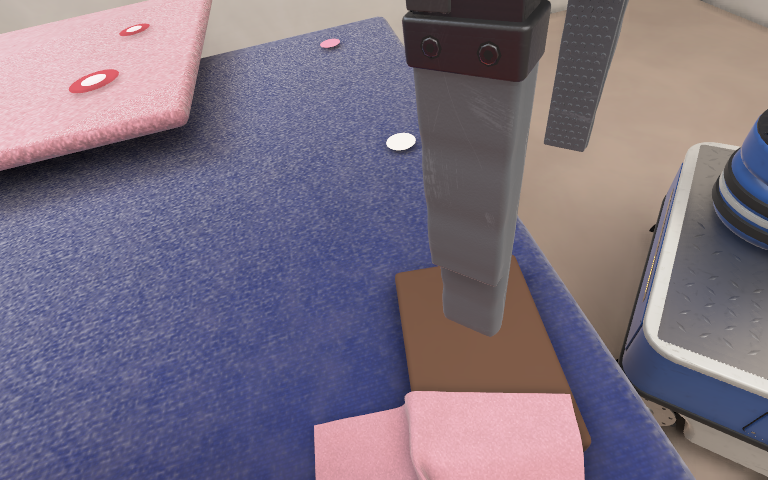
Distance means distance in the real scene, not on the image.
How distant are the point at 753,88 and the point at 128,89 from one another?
1.856 m

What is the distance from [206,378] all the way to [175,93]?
1.788ft

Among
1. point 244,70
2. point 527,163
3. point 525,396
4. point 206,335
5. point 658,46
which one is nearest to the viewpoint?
point 525,396

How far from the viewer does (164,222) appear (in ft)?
2.212

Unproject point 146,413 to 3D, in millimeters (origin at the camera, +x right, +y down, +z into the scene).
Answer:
(-264, 193, 455)

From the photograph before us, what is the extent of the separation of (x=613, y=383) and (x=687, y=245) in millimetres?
413

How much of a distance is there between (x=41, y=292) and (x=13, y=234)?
0.633ft

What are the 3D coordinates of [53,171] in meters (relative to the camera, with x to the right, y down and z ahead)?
(-0.674, -0.140, 0.833)

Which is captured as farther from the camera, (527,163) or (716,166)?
(527,163)

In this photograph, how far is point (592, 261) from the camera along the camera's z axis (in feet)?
3.305

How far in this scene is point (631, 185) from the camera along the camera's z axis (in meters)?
1.160

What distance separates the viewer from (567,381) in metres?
0.415

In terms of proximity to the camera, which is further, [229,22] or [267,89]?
[229,22]

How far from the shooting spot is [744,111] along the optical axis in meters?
1.308

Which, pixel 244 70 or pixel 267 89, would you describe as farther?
pixel 244 70

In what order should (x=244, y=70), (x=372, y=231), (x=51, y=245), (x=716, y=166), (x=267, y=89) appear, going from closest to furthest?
(x=372, y=231) → (x=51, y=245) → (x=716, y=166) → (x=267, y=89) → (x=244, y=70)

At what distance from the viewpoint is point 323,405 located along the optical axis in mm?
433

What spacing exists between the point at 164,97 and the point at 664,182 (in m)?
1.262

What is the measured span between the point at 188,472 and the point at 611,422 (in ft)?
1.357

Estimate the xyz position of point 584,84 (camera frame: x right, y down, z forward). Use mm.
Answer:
(107, -83, 218)

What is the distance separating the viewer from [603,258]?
1.009m

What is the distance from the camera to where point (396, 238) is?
57.8cm

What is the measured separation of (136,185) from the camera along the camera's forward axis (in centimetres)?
75.8
